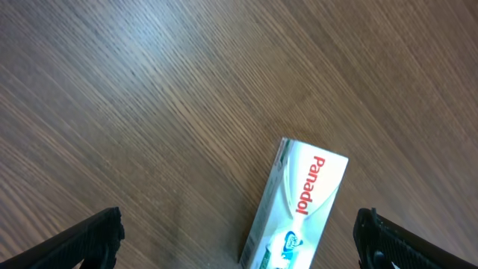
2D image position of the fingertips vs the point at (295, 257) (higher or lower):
higher
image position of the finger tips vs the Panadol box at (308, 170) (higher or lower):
lower
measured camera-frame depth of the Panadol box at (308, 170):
7.5 inches
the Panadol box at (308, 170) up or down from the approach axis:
down
